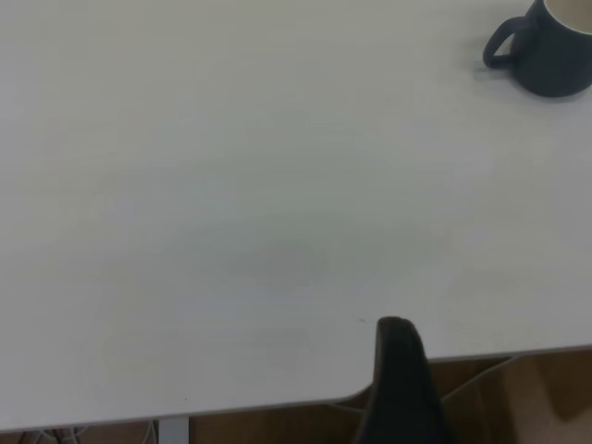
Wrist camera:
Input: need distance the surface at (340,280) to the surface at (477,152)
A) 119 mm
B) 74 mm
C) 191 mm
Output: C
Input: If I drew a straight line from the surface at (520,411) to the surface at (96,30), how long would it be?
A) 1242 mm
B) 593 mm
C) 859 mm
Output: A
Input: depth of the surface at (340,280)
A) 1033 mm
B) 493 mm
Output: B
